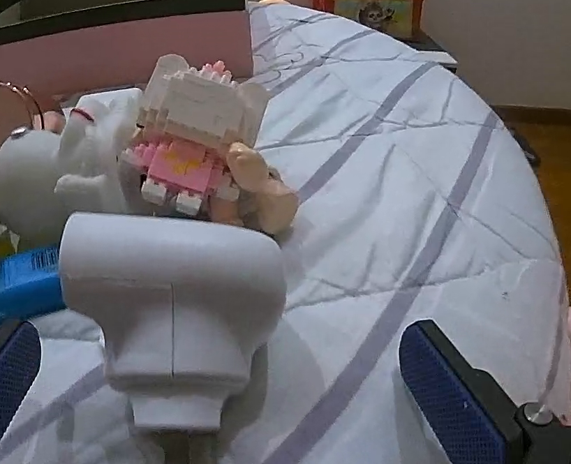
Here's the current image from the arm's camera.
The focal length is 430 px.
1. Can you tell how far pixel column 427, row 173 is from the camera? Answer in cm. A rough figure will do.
19
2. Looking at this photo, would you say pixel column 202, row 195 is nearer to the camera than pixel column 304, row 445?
no
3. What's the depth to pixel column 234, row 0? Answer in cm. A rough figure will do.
24
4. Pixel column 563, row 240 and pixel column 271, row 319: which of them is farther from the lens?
pixel column 563, row 240
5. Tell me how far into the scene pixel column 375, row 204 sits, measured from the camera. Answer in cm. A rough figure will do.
17
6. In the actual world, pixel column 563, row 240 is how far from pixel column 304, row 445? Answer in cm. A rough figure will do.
138
